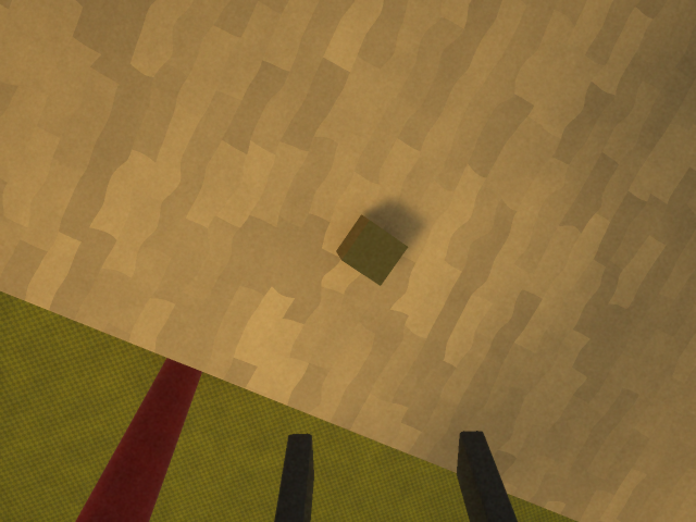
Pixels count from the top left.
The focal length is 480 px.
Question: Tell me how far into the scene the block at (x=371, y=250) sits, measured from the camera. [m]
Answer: 0.39 m

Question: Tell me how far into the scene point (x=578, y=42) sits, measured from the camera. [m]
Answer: 0.41 m

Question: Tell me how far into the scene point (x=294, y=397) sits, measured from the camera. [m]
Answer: 0.44 m

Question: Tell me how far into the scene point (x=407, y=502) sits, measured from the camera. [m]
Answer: 1.39 m

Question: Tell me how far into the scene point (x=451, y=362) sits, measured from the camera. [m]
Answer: 0.46 m

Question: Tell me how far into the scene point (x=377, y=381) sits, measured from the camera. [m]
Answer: 0.45 m

